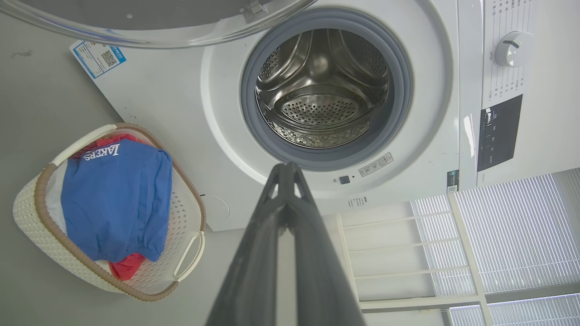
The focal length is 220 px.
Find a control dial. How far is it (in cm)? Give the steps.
Position in the image: (512, 47)
Endpoints: (510, 66), (516, 31)
Apparent size = sqrt((516 - 510)^2 + (66 - 31)^2) = 36 px
True size: about 5.7 cm
Distance = focal length * true size / apparent size = 220 * 5.7 / 36 = 34.8 cm
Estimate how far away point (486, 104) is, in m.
0.41
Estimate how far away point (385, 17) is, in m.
0.37
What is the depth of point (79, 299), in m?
0.39
